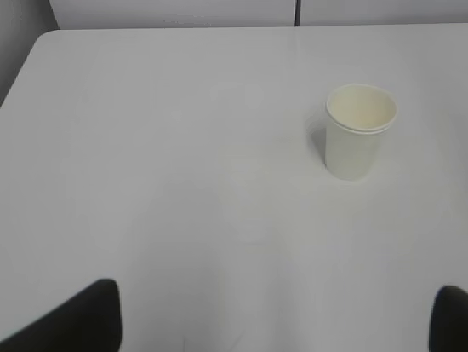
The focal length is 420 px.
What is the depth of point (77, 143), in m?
0.50
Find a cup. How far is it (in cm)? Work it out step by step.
Position in the image: (362, 111)
Edge pixels: (330, 170), (372, 86)
Apparent span = sqrt((372 - 330)^2 + (170 - 86)^2) = 94 px
Physical span: about 10.2 cm
Distance from the camera = focal length * physical span / apparent span = 420 * 10.2 / 94 = 45.6 cm
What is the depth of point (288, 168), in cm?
47.6
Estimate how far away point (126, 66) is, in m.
0.61
